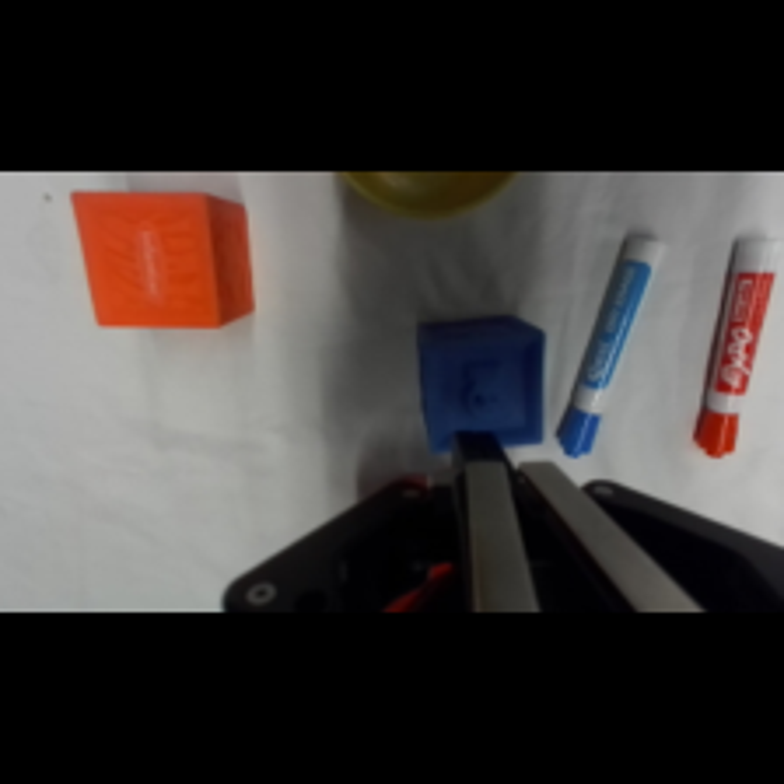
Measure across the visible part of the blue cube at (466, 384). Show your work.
Real size ≈ 5.7 cm
Endpoints: (420, 388), (539, 379)
Size in pixels = sqrt((539 - 420)^2 + (388 - 379)^2) = 119 px
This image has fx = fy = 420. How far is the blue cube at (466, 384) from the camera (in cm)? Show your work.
Distance = focal length * real size / size in pixels = 420 * 5.7 / 119 = 20.1 cm
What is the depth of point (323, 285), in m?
0.24
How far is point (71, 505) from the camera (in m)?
0.28
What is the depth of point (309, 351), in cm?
25.0
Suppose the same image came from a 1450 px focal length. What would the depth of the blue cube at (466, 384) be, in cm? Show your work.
Distance = focal length * real size / size in pixels = 1450 * 5.7 / 119 = 69.5 cm
